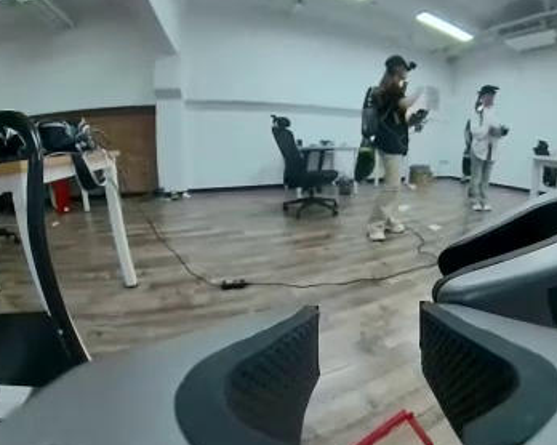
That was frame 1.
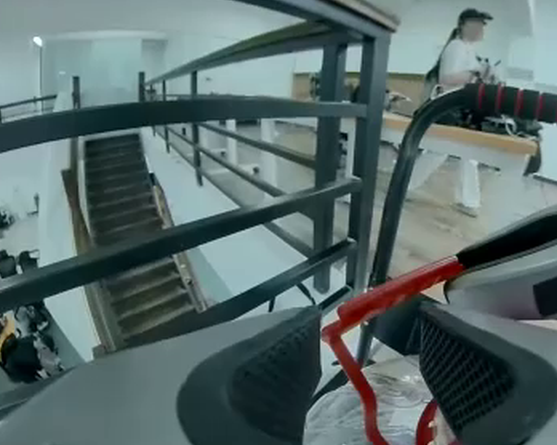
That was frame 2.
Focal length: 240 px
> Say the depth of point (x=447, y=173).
8.4 feet.
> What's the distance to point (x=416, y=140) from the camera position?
0.9 feet.
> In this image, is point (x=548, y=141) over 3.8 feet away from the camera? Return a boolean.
True
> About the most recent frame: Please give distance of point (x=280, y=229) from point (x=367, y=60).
2.5 feet.
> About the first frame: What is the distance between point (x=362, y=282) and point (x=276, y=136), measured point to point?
6.4 feet.
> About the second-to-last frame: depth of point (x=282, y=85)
12.9 feet.
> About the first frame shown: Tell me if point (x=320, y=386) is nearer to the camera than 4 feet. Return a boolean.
True
